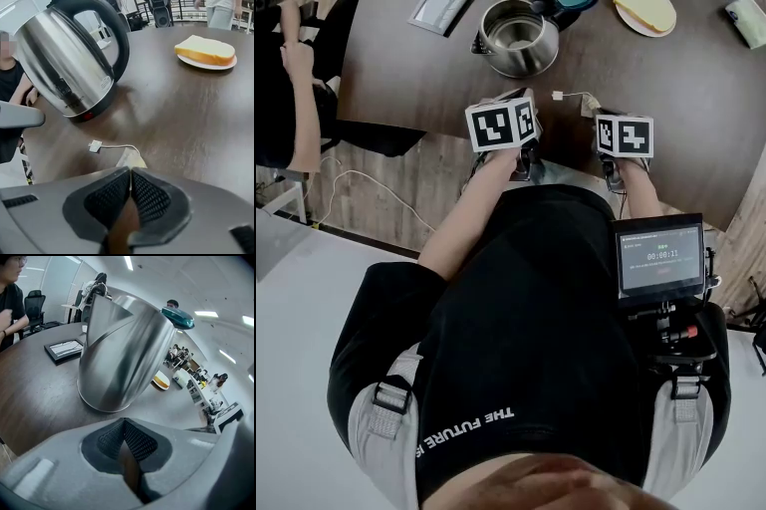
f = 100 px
Please determine whether point (102, 202) is closer to the camera than the small white tag at pixel (96, 146). (yes/no)
=> Yes
Please determine whether point (139, 179) is closer to the camera than point (197, 103). (yes/no)
=> Yes
Please determine whether point (180, 118) is closer to the camera than point (197, 143). (yes/no)
=> No
what is distance of point (175, 115) to the camera
Use millimetres. Tell me briefly.
=> Point (175, 115) lies at roughly 166 mm from the camera.
Is point (189, 122) more than 300 mm from where the picture was taken? (yes/no)
=> No
